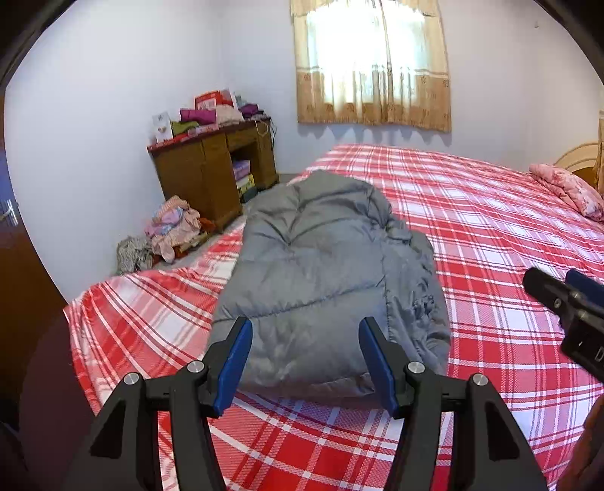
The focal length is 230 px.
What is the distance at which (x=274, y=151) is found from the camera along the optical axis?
2.369m

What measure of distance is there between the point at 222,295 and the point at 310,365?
124 mm

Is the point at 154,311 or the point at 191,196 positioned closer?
the point at 154,311

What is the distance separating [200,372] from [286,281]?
153 millimetres

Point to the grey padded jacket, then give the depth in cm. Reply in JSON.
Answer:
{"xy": [321, 272], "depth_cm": 22.3}

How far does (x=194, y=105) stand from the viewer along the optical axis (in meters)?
1.705

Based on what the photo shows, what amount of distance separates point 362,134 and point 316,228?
215.6 cm

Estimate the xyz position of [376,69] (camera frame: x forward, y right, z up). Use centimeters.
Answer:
(148.9, 64.8, 171.6)

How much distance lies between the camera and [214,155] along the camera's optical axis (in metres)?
1.478

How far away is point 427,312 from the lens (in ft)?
0.718

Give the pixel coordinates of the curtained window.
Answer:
(372, 64)

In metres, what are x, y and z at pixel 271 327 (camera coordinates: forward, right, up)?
(0.195, -0.028, -0.059)

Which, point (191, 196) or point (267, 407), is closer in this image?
point (267, 407)

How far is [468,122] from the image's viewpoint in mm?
1502

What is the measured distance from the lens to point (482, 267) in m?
0.338

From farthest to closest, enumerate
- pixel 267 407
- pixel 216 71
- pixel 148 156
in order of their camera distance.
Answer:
pixel 216 71, pixel 148 156, pixel 267 407

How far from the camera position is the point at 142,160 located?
137.2 centimetres

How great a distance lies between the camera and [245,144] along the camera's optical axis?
183.5 cm

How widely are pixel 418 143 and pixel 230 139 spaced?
5.649 feet
